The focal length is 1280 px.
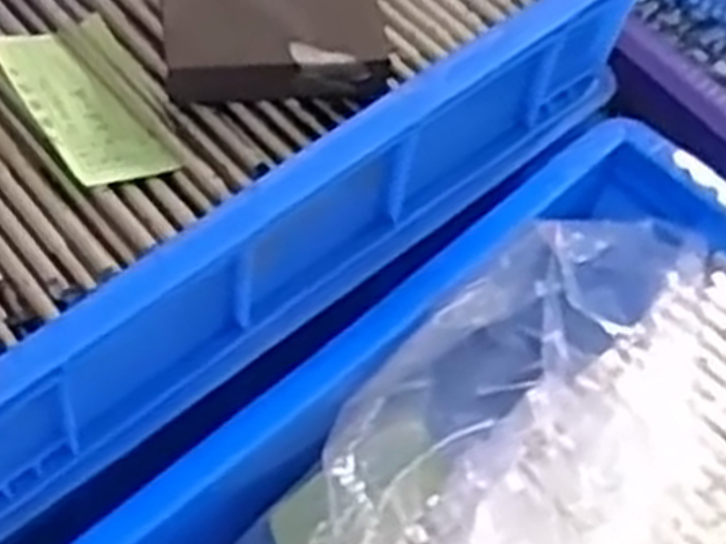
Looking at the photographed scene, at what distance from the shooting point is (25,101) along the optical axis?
536 mm

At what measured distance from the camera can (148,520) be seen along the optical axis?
20.58 inches

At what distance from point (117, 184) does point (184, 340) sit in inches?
2.94

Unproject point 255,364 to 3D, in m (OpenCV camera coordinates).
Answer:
(-0.047, 0.041, 0.567)

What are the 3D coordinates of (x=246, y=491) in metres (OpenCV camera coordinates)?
(-0.052, 0.096, 0.570)

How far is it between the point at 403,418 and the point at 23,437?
0.19m

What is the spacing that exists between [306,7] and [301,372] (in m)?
0.16

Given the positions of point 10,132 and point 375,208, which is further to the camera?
point 375,208

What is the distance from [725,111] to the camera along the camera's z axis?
74.3 centimetres

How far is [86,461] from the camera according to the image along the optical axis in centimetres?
53.1

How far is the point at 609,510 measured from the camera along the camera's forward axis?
1.694 feet

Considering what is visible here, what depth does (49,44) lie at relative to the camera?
562mm

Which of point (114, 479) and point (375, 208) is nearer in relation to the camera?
point (114, 479)

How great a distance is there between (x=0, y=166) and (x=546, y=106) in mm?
277

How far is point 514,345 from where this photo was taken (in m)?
0.61

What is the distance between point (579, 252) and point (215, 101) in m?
0.18

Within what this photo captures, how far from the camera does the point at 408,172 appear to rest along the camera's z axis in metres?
0.60

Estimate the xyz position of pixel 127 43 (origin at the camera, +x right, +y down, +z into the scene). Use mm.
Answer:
(-106, -103, 565)

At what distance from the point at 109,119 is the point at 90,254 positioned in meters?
0.07

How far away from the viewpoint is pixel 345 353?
0.57 metres
